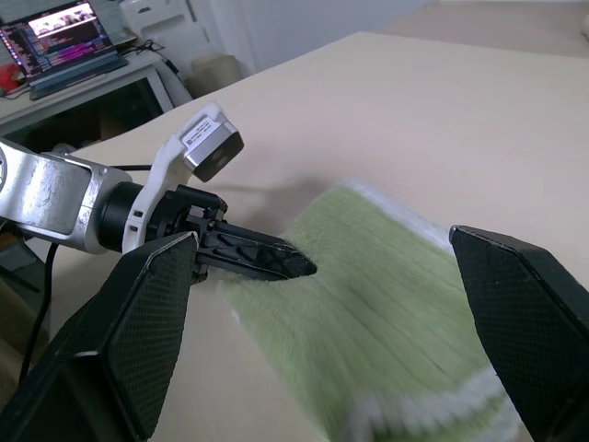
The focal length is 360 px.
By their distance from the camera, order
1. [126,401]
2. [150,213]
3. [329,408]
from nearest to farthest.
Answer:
1. [126,401]
2. [329,408]
3. [150,213]

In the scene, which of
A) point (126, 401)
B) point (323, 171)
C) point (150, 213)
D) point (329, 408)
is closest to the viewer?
point (126, 401)

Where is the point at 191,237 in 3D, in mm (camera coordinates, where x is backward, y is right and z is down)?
(-100, -27, 5)

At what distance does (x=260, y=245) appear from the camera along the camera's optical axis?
233mm

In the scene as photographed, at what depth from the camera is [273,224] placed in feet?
0.940

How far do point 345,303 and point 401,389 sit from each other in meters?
0.057

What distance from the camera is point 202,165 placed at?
232 millimetres

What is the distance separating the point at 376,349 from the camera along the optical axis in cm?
18.1

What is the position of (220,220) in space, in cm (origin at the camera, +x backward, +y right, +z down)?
(-24.7, -4.7, 0.0)

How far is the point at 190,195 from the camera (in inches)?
9.15

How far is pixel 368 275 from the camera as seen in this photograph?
21.8cm

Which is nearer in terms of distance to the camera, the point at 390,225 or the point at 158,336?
the point at 158,336

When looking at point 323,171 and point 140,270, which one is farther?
point 323,171

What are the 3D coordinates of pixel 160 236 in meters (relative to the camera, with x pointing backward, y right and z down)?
(-0.217, -0.077, 0.009)

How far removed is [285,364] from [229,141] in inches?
5.55

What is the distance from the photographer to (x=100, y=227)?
0.751 ft

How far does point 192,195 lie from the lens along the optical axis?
233 millimetres

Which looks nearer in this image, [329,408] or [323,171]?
[329,408]

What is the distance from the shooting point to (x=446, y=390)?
0.511ft

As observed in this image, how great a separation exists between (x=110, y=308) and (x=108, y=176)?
19.3cm

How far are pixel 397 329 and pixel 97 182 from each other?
197 millimetres

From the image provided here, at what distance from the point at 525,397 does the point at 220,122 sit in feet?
0.694

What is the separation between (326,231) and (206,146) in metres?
0.100
